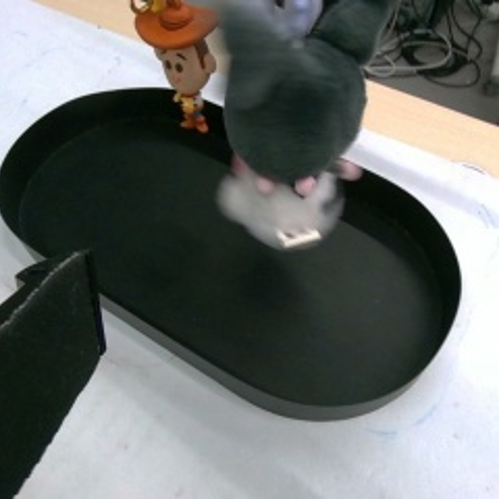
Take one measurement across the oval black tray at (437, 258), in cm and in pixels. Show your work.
Physical size ~ 29.8 cm
Edge pixels: (41, 118), (429, 360)
Size in pixels = sqrt((429 - 41)**2 + (360 - 118)**2) = 457 px
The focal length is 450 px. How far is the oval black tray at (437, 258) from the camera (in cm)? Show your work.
Distance = focal length * physical size / size in pixels = 450 * 29.8 / 457 = 29.3 cm
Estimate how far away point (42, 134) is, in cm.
31.8
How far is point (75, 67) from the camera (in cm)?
40.0
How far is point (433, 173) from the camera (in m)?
0.325
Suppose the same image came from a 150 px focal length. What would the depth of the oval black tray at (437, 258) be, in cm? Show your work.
Distance = focal length * physical size / size in pixels = 150 * 29.8 / 457 = 9.8 cm
